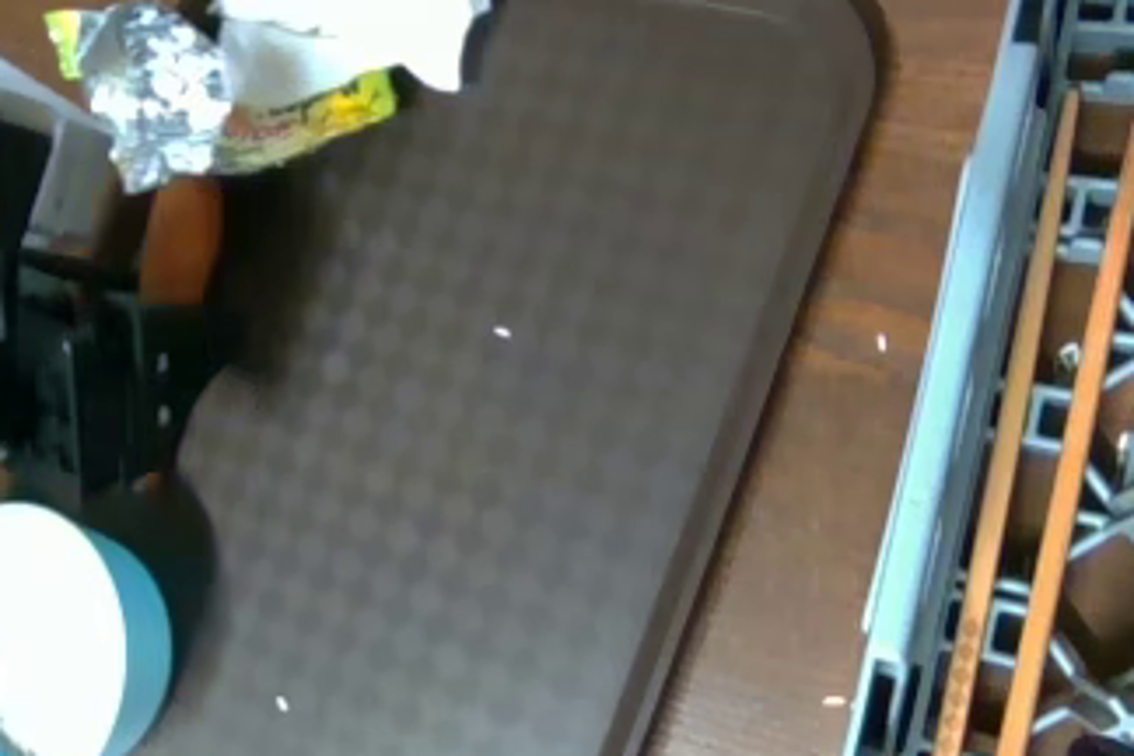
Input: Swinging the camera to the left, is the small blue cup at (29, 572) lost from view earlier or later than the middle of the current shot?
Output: Later.
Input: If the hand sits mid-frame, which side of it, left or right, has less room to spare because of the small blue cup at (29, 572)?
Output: Left.
